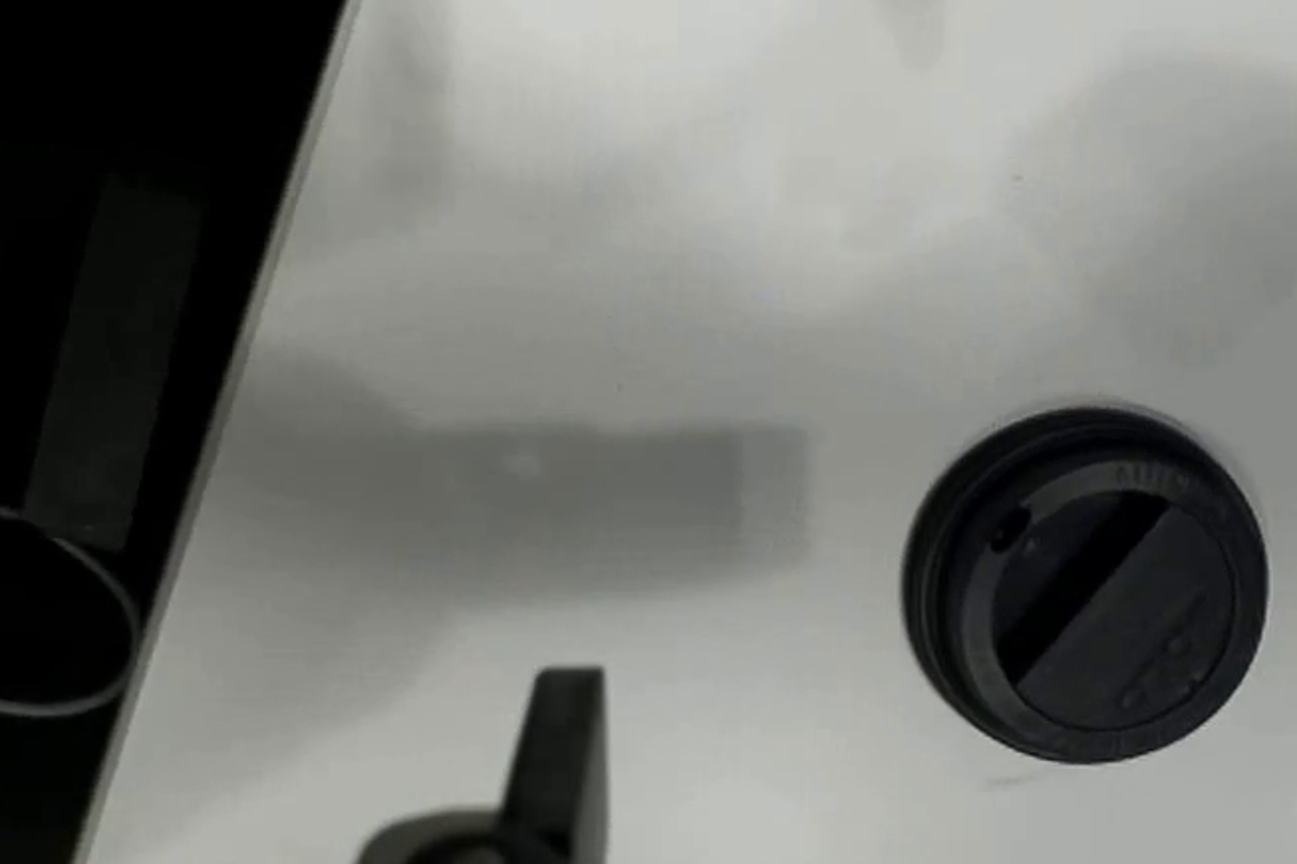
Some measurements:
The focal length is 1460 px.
### Planning a pinch grasp: is the black lid narrower than the 20 cm finger gap? Format: JSON
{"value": true}

### How far from the camera would you say the black lid is? Use cm. Format: JSON
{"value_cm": 30.1}

